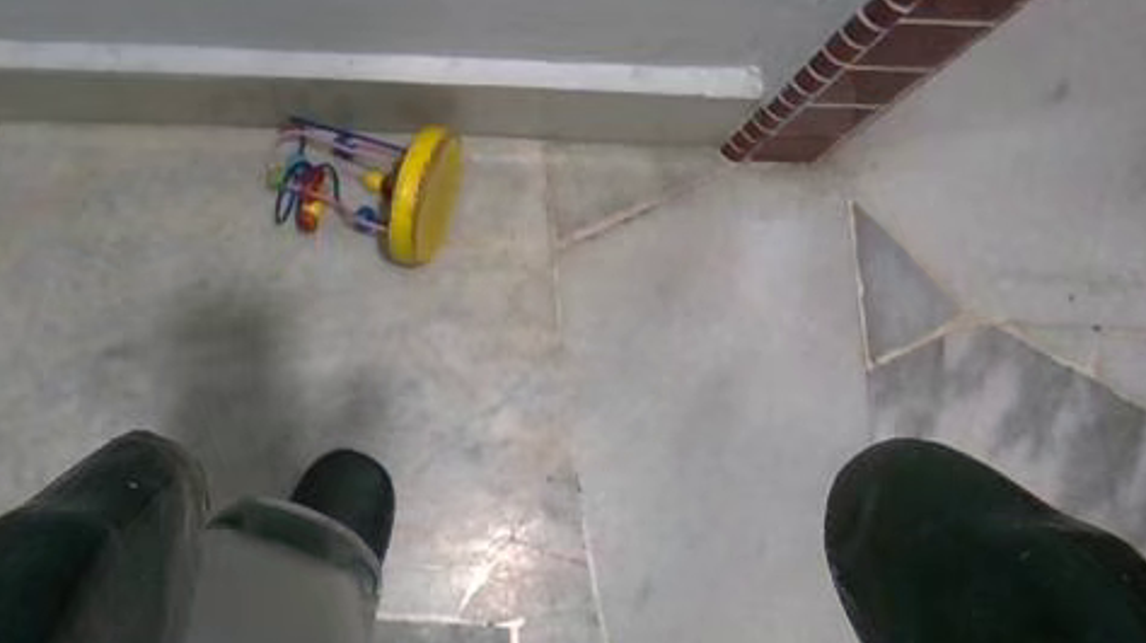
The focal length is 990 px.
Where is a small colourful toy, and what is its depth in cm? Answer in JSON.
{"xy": [412, 180], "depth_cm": 57.7}
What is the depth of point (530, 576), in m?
0.65
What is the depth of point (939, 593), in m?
0.08
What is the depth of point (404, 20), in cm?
52.8
